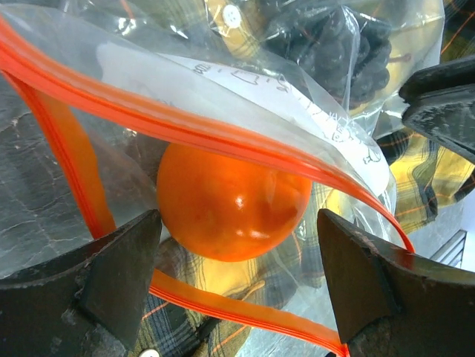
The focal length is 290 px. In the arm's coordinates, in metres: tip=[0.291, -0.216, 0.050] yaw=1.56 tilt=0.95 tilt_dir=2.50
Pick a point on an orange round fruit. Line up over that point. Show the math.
Orange round fruit: at (228, 208)
Going straight down, the gripper lands at: (237, 215)
Offset right in the picture ≈ -0.019 m
Offset up in the picture ≈ 0.010 m
Picture right, in the arm's axes = (cos(yaw), sin(yaw)) = (cos(1.56), sin(1.56)) = (0.011, 1.000)
Picture up, in the arm's axes = (-sin(yaw), cos(yaw)) = (-1.000, 0.011)
Move = offset right × picture right + offset up × picture up = -0.019 × (0.011, 1.000) + 0.010 × (-1.000, 0.011) = (-0.010, -0.019) m
Goal = tip + move = (0.291, -0.216) + (-0.010, -0.019) = (0.281, -0.235) m
Distance to move = √((-0.010)² + (-0.019)²) = 0.021 m
Already lined up (within 0.02 m)? 0.021 ≥ 0.02, so no
